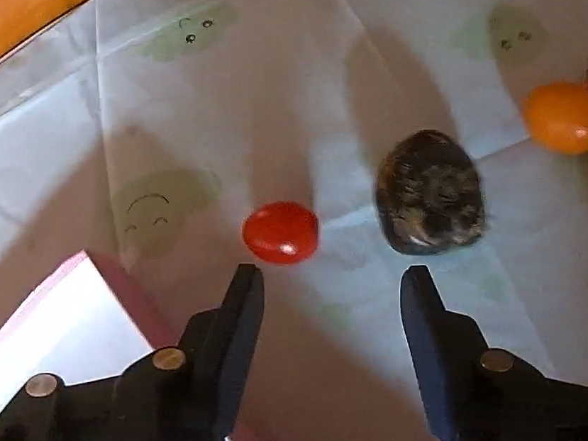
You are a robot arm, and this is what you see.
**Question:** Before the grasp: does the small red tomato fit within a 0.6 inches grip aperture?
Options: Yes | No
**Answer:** No

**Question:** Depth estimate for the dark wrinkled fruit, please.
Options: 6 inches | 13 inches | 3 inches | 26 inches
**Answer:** 6 inches

